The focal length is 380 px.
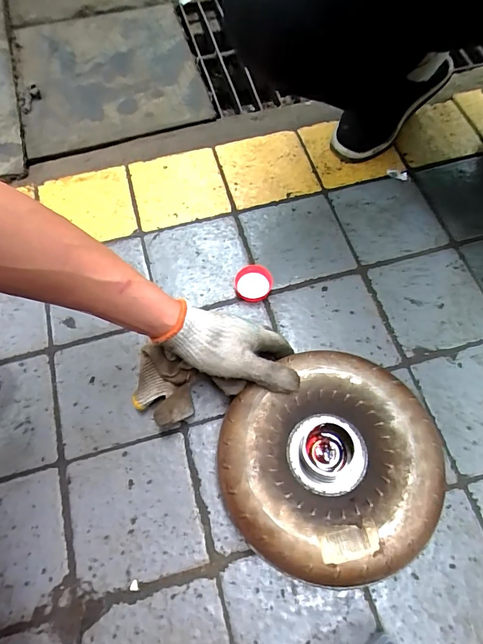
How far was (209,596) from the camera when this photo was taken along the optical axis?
416 millimetres

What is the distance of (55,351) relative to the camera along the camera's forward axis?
0.528 m

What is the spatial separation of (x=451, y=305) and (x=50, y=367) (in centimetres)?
56.7

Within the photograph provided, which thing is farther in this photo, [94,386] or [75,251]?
[94,386]

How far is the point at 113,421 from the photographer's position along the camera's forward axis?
492 mm

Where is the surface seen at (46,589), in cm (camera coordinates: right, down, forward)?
(-21.4, 29.5, 42.1)

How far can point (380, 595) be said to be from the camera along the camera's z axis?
41.5 cm

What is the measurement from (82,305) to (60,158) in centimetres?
48.5

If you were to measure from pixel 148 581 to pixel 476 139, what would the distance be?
840mm

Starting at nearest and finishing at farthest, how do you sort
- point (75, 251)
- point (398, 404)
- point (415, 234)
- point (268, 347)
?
point (75, 251)
point (398, 404)
point (268, 347)
point (415, 234)

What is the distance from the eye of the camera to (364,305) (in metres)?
0.551

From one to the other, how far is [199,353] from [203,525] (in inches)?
8.19

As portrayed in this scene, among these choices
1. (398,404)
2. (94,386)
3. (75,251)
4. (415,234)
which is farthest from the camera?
(415,234)

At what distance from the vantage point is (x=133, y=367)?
1.701 feet

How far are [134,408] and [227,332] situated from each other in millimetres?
176

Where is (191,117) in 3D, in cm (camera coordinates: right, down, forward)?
(-9.8, -40.5, 75.6)

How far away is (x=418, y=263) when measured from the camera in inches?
22.56

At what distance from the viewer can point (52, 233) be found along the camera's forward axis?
0.320 metres

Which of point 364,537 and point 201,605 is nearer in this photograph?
point 364,537

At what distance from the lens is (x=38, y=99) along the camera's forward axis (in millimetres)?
742

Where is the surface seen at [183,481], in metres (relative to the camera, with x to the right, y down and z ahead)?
(-0.071, 0.194, 0.463)

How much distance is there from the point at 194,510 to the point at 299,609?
0.496 ft

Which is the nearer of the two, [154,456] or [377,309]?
[154,456]
